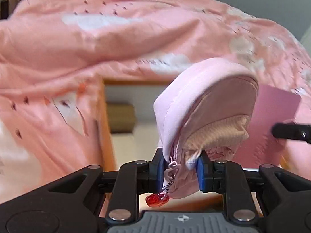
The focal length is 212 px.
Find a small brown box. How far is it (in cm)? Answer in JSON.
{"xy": [121, 117], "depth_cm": 35.6}
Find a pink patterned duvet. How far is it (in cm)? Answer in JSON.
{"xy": [83, 40], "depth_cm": 42.0}
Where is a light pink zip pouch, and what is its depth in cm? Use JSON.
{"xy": [207, 109], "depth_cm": 11.2}
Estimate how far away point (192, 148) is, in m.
0.117
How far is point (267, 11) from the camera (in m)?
2.084
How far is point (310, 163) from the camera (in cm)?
41.2
